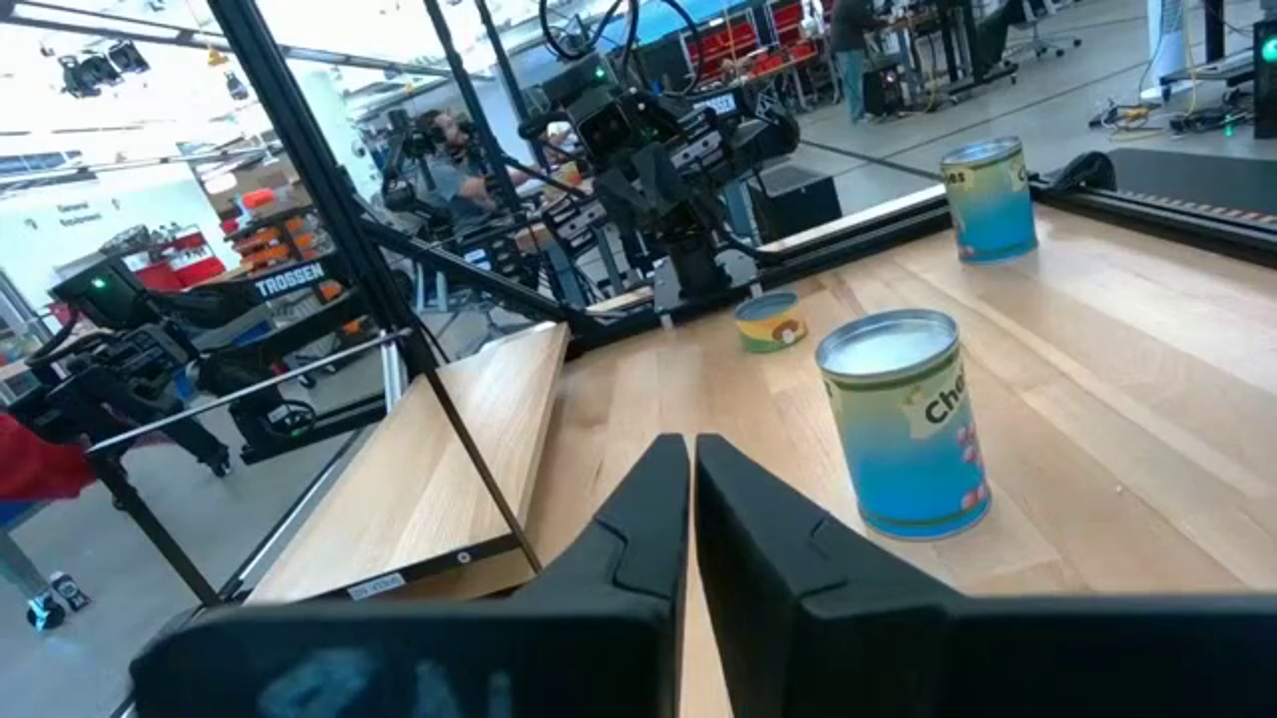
Q1. Please work out how wide the colourful can @ x=769, y=326 is. Reply in plain English.
A1. My estimate is 4.8 cm.

Q2. distance camera the colourful can @ x=769, y=326
Reply in plain English.
A2. Maybe 58.0 cm.

